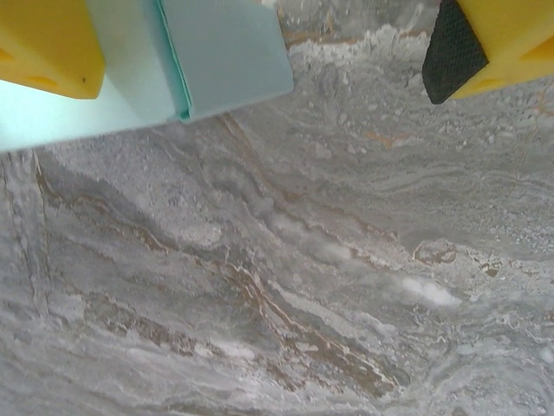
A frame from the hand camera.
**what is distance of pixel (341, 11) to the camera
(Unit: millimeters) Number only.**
161

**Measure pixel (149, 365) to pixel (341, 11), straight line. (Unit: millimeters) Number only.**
325

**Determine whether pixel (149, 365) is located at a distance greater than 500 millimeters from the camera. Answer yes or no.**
no

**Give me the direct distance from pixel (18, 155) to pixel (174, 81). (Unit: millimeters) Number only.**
252

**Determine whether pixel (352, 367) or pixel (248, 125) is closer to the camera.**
pixel (248, 125)

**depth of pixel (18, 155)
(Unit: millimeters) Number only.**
271

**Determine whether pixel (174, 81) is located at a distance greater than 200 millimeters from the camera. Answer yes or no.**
no

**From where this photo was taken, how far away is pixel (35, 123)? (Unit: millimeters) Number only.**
111

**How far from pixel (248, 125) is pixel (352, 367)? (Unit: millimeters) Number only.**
179

